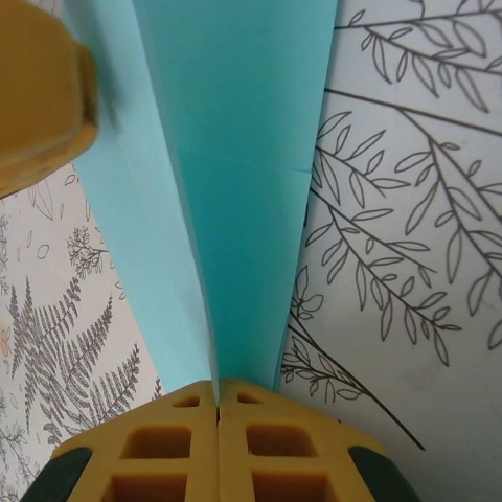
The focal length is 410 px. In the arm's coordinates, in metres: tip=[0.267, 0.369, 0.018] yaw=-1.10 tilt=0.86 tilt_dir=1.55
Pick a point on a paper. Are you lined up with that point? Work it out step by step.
Paper: at (236, 157)
Going straight down, the gripper lands at: (231, 395)
Error right in the image ≈ 0.009 m
Error up in the image ≈ 0.053 m
Image right, in the arm's axes = (cos(yaw), sin(yaw)) = (cos(-1.10), sin(-1.10)) = (0.454, -0.891)
Image up, in the arm's axes = (-sin(yaw), cos(yaw)) = (0.891, 0.454)
Move = error right × image right + error up × image up = 0.009 × (0.454, -0.891) + 0.053 × (0.891, 0.454) = (0.051, 0.016) m
New position = tip + move = (0.267, 0.369) + (0.051, 0.016) = (0.318, 0.385) m
Distance to move = √(0.051² + 0.016²) = 0.053 m
Lined up (within 0.02 m)? 0.053 ≥ 0.02, so no
